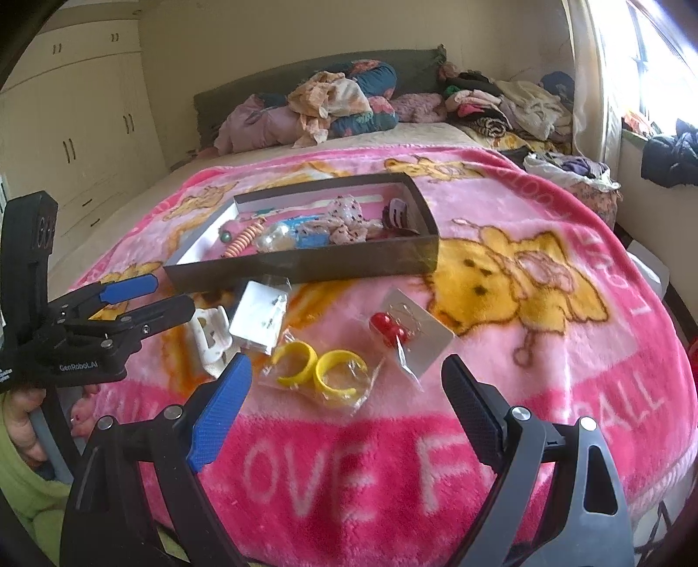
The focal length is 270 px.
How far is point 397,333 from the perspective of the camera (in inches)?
6.96

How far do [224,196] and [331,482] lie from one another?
24.62 inches

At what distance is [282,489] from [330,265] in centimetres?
19.0

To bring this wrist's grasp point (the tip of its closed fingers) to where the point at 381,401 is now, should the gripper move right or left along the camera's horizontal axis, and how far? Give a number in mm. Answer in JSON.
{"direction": "right", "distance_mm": 21}

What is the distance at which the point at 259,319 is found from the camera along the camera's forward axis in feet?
0.714

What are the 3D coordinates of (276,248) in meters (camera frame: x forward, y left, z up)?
(0.285, 0.077, 0.042)

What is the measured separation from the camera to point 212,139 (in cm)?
193.1

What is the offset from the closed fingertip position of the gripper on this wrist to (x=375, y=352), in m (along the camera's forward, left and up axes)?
(0.063, -0.020, -0.012)

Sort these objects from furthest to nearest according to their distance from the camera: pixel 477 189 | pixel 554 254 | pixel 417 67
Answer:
1. pixel 417 67
2. pixel 477 189
3. pixel 554 254

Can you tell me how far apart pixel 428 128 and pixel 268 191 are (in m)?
1.113

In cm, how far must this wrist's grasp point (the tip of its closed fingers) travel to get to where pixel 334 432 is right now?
6.0

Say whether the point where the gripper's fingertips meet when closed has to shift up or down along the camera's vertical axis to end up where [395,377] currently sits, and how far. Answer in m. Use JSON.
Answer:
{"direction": "down", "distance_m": 0.024}

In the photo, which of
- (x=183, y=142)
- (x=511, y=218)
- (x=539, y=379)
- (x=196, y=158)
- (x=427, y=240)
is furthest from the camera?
(x=183, y=142)

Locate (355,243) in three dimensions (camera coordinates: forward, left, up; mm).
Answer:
(232, -7, 38)

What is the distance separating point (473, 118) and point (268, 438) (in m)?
1.746

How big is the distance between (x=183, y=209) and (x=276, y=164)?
0.314 metres

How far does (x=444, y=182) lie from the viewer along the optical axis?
453 millimetres

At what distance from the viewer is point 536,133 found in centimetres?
108.8

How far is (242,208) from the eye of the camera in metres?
0.446

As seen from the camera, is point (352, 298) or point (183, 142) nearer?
point (352, 298)

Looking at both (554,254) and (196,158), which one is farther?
(196,158)

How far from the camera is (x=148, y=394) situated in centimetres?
17.9

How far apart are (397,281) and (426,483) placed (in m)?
0.172

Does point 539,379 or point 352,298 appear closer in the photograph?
point 539,379

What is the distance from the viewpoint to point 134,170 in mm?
1880

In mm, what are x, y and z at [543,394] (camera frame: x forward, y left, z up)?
(133, -132, -72)

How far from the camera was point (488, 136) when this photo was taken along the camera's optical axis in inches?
47.46
